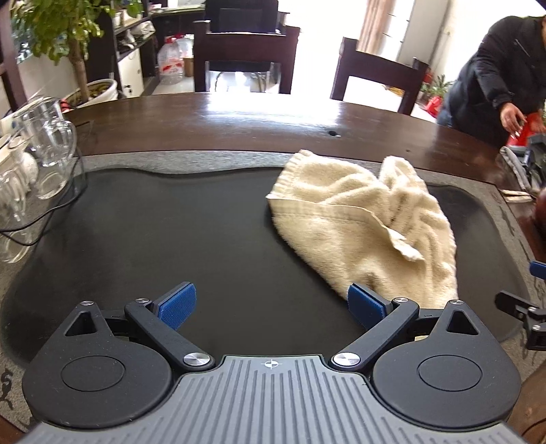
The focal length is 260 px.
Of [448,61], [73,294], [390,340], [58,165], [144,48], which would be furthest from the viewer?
[448,61]

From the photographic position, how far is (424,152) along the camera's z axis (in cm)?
42.4

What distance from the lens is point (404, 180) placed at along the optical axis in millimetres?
302

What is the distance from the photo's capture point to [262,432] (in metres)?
0.037

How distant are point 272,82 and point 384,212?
2.302 meters

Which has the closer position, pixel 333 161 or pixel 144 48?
pixel 333 161

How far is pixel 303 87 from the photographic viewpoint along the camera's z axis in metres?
2.194

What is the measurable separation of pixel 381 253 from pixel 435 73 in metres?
3.500

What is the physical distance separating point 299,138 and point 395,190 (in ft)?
0.575

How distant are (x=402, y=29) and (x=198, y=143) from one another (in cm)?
333.9

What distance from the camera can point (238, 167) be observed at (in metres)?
0.328

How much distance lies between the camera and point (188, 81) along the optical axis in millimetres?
2055

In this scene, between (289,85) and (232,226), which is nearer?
(232,226)

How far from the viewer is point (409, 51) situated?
229.4cm

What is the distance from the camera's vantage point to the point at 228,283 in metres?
0.233

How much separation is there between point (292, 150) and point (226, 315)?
0.250 m

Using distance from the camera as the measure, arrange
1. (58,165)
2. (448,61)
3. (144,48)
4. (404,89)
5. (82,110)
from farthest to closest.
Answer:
1. (448,61)
2. (144,48)
3. (404,89)
4. (82,110)
5. (58,165)

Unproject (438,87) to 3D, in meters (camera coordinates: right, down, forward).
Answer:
(1.999, -1.647, 2.231)

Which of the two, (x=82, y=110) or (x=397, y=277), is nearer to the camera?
(x=397, y=277)

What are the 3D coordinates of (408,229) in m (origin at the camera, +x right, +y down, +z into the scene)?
(0.159, 0.005, 0.267)

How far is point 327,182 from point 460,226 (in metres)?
0.230

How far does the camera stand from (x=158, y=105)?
41.9 centimetres

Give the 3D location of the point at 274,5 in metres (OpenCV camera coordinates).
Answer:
(0.015, -1.269, 1.069)
